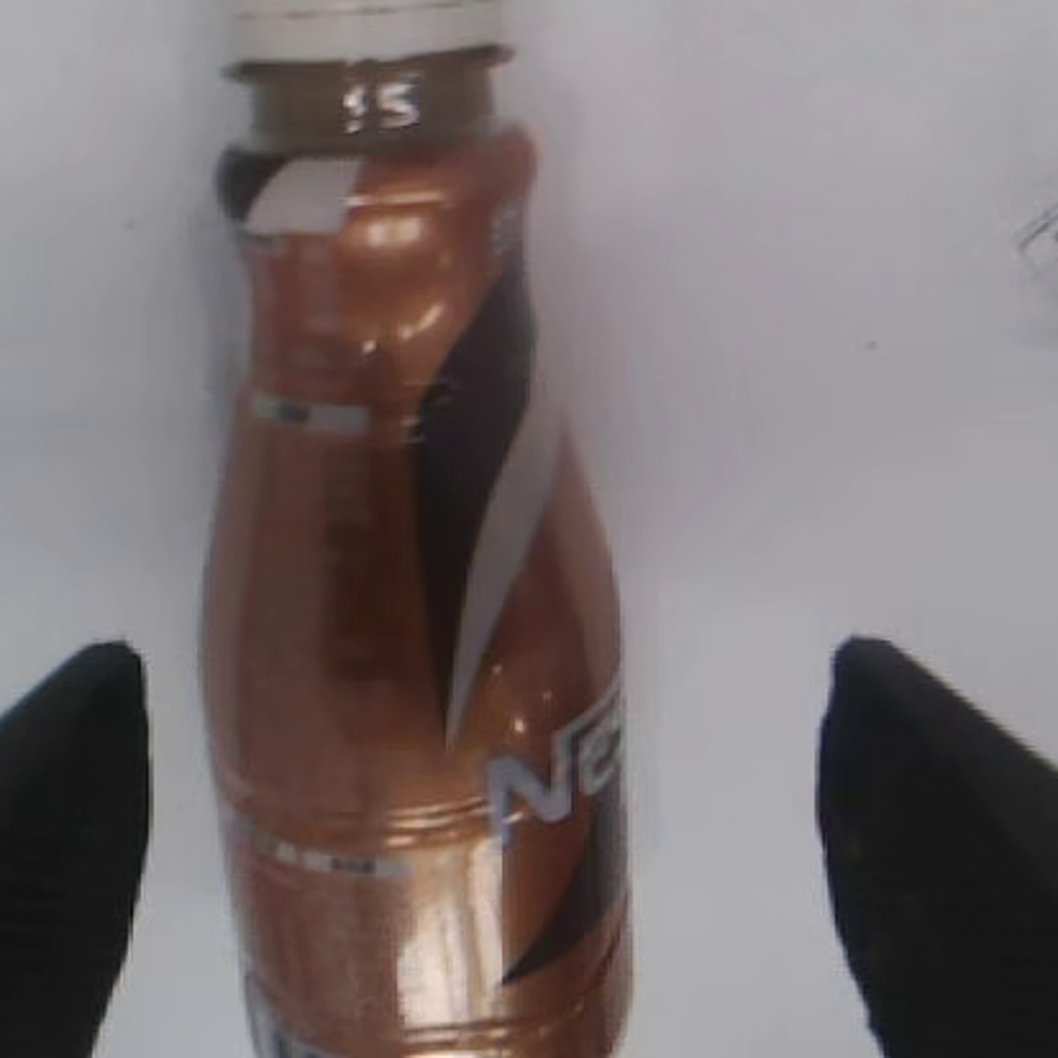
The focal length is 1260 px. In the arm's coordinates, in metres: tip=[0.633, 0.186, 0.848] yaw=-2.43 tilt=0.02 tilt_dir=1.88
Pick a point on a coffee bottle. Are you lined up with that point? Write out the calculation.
Coffee bottle: pixel (411, 672)
Going straight down, the gripper lands at: (485, 600)
Offset right in the picture ≈ -0.009 m
Offset up in the picture ≈ -0.008 m
Picture right, in the arm's axes = (cos(yaw), sin(yaw)) = (cos(-2.43), sin(-2.43)) = (-0.757, -0.653)
Picture up, in the arm's axes = (-sin(yaw), cos(yaw)) = (0.653, -0.757)
Move = offset right × picture right + offset up × picture up = -0.009 × (-0.757, -0.653) + (-0.008) × (0.653, -0.757) = (0.002, 0.012) m
New position = tip + move = (0.633, 0.186) + (0.002, 0.012) = (0.635, 0.198) m
Length of the move = √(0.002² + 0.012²) = 0.012 m
Lined up (within 0.02 m)? 0.012 < 0.02, so yes
